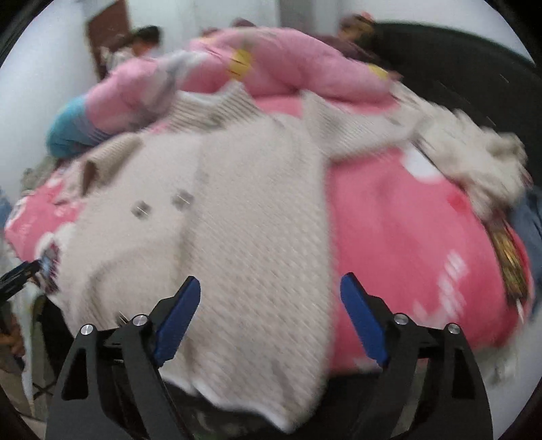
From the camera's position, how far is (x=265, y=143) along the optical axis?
1.189ft

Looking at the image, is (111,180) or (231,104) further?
(231,104)

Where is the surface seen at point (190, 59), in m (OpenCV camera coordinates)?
(-0.280, -0.586, 0.526)

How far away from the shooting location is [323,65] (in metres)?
0.512

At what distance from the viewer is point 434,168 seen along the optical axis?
31.0 cm

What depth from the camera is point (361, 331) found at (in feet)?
0.271

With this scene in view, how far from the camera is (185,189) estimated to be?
31.1cm

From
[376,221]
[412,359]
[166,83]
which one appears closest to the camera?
[412,359]

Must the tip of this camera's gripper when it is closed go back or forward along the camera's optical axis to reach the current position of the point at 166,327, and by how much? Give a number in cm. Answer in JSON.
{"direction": "back", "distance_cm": 5.7}

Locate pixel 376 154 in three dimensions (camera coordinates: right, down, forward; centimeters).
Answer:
(21.2, -14.1, 35.9)

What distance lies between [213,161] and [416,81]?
0.873m

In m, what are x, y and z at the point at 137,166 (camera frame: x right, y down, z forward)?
(-0.285, -0.126, 0.373)

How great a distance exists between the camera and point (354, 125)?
0.442 meters

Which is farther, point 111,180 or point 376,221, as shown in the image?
point 111,180

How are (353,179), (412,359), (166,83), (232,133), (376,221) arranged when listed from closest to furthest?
1. (412,359)
2. (376,221)
3. (353,179)
4. (232,133)
5. (166,83)

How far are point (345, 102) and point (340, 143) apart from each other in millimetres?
304

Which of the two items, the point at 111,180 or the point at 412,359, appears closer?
the point at 412,359

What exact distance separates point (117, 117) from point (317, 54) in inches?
30.43

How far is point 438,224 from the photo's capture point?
0.229 meters

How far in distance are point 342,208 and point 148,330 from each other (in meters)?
0.265

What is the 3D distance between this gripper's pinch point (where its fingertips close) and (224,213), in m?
0.168

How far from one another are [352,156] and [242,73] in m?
0.491

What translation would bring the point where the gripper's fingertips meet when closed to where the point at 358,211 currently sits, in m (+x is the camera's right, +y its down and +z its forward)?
(0.120, -0.055, 0.140)

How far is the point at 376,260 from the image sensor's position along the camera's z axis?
0.701ft

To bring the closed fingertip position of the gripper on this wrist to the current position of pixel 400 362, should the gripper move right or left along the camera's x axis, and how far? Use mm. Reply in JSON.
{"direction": "right", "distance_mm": 42}

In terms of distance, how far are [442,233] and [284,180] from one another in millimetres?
247

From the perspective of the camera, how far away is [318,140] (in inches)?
15.57
